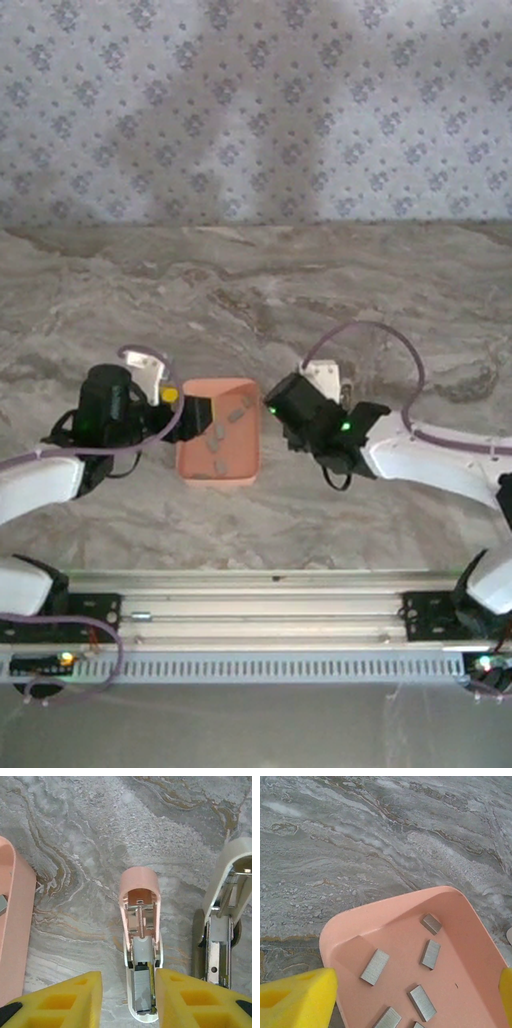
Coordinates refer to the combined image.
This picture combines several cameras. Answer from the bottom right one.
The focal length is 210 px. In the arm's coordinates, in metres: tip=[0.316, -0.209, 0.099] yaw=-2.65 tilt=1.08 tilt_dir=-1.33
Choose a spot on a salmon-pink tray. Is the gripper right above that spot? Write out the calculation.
Salmon-pink tray: at (476, 933)
Going straight down, the gripper lands at: (373, 1002)
Offset right in the picture ≈ 0.079 m
Offset up in the picture ≈ 0.057 m
Picture right, in the arm's axes = (cos(yaw), sin(yaw)) = (cos(-2.65), sin(-2.65)) = (-0.882, -0.472)
Picture up, in the arm's axes = (-sin(yaw), cos(yaw)) = (0.472, -0.882)
Move = offset right · picture right + offset up · picture up = 0.079 · (-0.882, -0.472) + 0.057 · (0.472, -0.882) = (-0.043, -0.088) m
New position = tip + move = (0.316, -0.209) + (-0.043, -0.088) = (0.273, -0.297) m
Distance to move = √((-0.043)² + (-0.088)²) = 0.098 m
Lined up (within 0.02 m)? 0.098 ≥ 0.02, so no
